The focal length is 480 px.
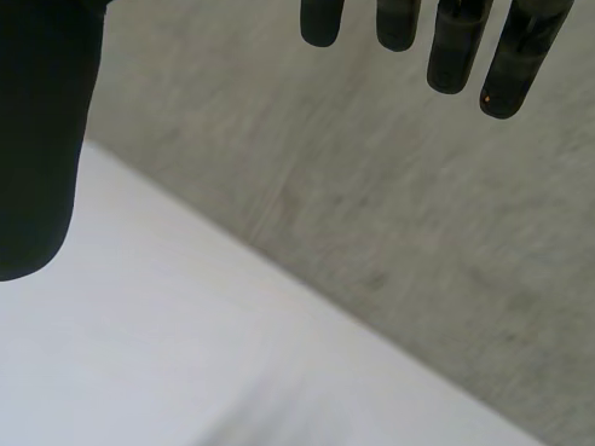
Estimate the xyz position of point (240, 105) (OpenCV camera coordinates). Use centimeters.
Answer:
(-9.2, -18.9, 76.8)

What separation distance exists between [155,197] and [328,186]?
29.2cm

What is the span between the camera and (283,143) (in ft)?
2.461

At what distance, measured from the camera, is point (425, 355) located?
0.713 metres

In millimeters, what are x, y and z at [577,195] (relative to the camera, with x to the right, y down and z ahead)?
(365, -36, 614)

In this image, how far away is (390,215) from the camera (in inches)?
27.78

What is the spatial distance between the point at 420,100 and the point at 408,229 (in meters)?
0.184

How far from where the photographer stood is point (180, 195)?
2.717ft

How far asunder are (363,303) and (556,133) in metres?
0.360

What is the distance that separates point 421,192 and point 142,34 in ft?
1.777

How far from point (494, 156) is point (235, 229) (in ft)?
1.361

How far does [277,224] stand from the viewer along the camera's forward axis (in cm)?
77.2

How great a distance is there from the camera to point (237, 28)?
752mm

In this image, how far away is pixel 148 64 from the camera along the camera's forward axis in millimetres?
819

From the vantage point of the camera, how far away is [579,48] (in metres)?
0.589

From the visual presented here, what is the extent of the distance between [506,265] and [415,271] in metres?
0.125

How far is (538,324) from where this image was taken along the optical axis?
652mm

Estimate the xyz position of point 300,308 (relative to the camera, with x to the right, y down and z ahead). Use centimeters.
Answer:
(0.5, 12.5, 69.5)
